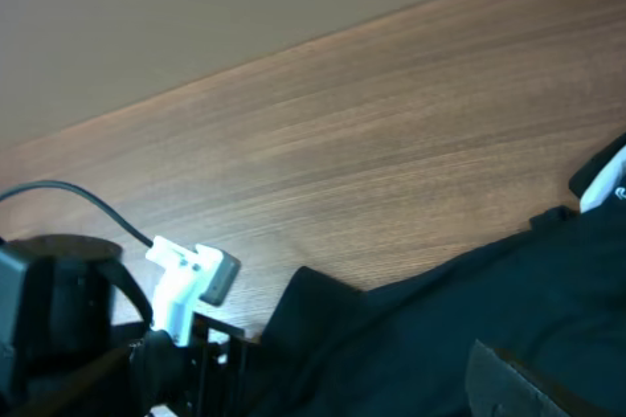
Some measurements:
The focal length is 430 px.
[INFO] distance, fingertips to the black garment at (589, 293): 13 inches.
